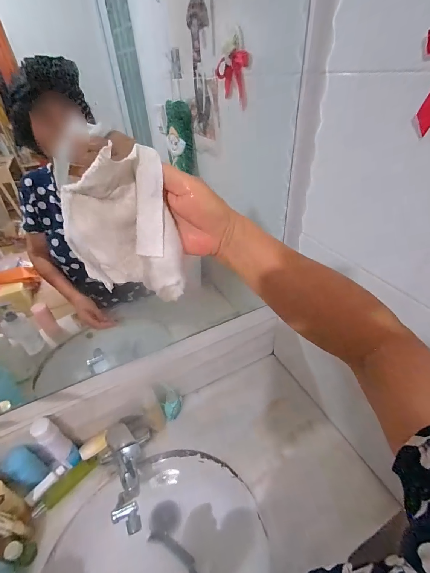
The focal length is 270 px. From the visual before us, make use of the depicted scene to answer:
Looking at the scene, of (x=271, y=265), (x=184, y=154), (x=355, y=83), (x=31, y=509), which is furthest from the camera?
(x=184, y=154)

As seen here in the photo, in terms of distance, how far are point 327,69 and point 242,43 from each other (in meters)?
0.230

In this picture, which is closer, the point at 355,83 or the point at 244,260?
the point at 244,260

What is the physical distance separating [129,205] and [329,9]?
373 millimetres

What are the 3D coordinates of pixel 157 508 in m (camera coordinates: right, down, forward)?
(-0.141, 0.549, 0.675)

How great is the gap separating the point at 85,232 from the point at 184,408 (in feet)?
1.961

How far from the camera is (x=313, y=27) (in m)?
0.377

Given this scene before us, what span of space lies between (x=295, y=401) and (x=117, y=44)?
1.818 metres

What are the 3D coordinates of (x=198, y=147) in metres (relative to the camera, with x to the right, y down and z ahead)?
(-0.050, -0.423, 0.834)

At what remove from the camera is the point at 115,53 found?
1.437 meters

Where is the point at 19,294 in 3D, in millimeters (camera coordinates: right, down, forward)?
(-1548, 61, 2162)

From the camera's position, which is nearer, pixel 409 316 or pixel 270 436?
pixel 409 316

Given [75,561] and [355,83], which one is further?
[75,561]

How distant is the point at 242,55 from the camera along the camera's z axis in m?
0.530

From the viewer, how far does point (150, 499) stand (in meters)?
0.682

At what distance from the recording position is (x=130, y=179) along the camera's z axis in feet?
0.856

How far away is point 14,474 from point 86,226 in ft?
1.940

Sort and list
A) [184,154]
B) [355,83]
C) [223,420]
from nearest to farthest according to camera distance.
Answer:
[355,83]
[223,420]
[184,154]

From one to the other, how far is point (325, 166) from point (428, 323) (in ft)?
0.923

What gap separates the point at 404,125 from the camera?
0.323 m

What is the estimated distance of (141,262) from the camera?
306 mm

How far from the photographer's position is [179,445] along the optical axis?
0.679 meters

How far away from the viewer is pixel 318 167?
1.494ft
